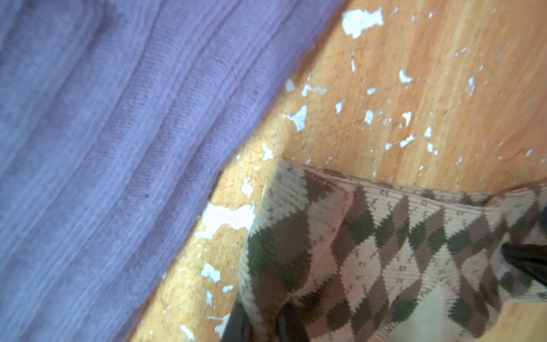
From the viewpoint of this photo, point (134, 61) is 62 mm away.
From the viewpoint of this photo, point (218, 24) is 67 mm away.
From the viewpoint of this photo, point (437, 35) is 106 mm away.
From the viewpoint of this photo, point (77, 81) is 59 mm away.
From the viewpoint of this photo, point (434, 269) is 139 mm away.
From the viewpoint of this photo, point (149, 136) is 69 mm away.
